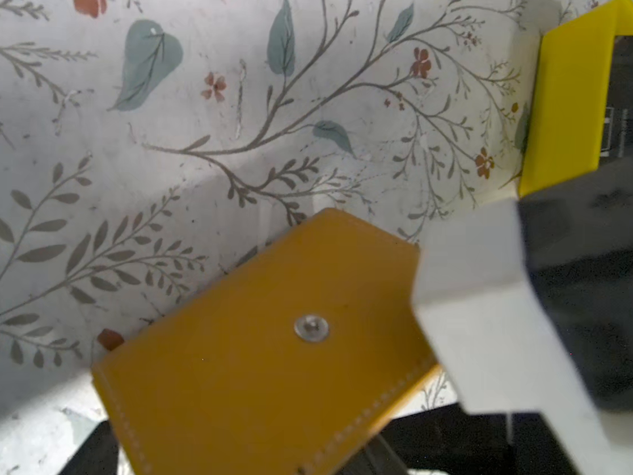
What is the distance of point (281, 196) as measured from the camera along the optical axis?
0.527 feet

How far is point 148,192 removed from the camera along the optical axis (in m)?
0.123

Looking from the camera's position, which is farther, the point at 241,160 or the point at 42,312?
the point at 241,160

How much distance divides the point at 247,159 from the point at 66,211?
7.0 cm

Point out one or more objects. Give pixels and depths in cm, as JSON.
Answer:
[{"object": "card holder", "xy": [251, 389], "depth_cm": 9.8}, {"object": "yellow tray", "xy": [569, 99], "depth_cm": 27.0}]

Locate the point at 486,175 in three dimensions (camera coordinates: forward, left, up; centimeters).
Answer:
(26.2, -9.9, 3.6)

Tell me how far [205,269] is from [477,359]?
9.2 cm

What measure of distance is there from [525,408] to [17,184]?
13.3 centimetres

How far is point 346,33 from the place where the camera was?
18.1 centimetres

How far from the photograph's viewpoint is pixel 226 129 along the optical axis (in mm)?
142

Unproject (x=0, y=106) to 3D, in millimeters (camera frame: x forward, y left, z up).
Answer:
(92, 91, 36)

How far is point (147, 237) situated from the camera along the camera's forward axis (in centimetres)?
12.4

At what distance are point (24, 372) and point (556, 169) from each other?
0.956 feet

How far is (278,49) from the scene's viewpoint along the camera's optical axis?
157 mm

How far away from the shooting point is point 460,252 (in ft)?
0.282

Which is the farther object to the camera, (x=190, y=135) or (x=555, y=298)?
(x=190, y=135)

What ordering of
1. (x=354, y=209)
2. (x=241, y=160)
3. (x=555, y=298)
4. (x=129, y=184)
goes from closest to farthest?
(x=555, y=298)
(x=129, y=184)
(x=241, y=160)
(x=354, y=209)

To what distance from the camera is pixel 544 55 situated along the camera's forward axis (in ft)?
0.959
